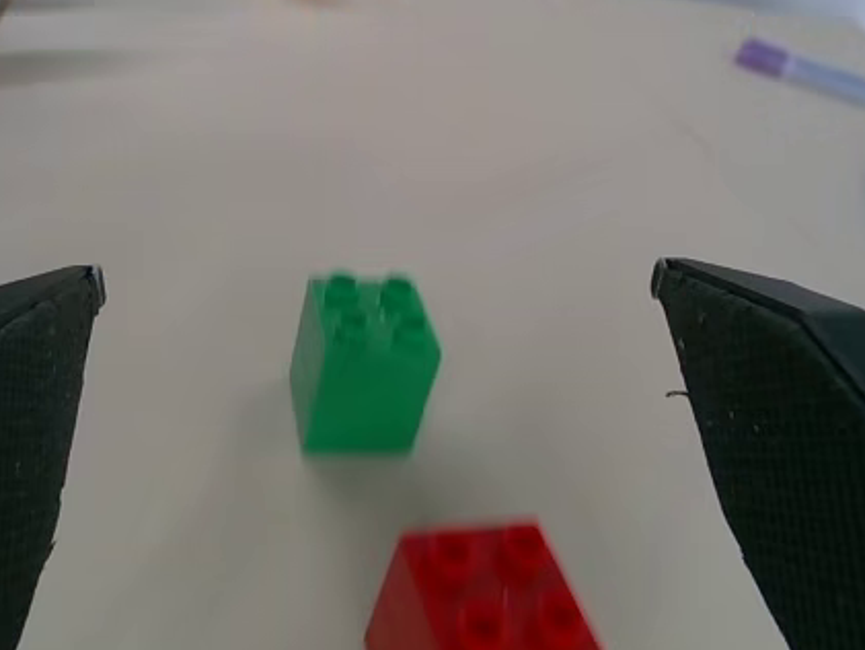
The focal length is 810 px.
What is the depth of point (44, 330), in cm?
8.3
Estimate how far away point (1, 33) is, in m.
0.415
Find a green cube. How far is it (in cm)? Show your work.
Location: (364, 365)
Opposite edges: (365, 280), (365, 453)
Apparent size = 453 - 280 = 173 px
Actual size ~ 4.8 cm
Depth = focal length * actual size / apparent size = 810 * 4.8 / 173 = 22.5 cm
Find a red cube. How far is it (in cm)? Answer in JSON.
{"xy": [483, 648], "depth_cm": 14.0}
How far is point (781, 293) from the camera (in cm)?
8.2
